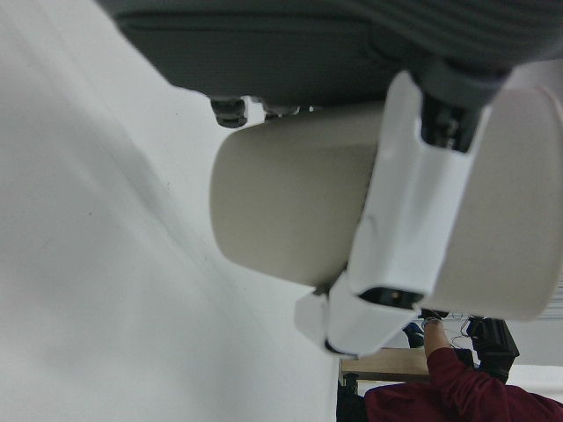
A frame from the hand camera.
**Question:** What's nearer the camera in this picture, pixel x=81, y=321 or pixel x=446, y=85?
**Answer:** Pixel x=446, y=85

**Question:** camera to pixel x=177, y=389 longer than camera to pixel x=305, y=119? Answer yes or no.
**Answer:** Yes

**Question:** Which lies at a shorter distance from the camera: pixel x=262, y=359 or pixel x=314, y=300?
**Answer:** Pixel x=314, y=300

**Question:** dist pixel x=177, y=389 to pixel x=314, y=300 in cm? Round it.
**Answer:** 28cm

